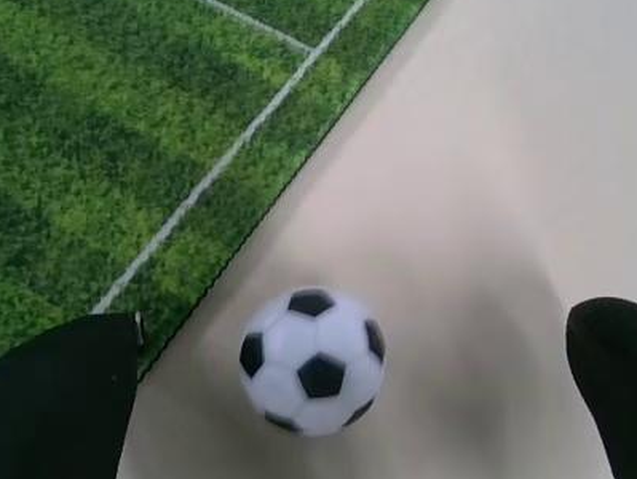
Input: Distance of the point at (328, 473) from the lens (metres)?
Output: 0.105 m
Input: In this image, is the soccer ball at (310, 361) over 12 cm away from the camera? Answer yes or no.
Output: No
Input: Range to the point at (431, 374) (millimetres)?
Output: 113 mm
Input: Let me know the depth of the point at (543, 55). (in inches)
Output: 6.0 in
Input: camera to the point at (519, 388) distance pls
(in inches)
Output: 4.4 in
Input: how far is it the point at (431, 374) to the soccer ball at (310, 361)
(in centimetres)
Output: 3.2 cm
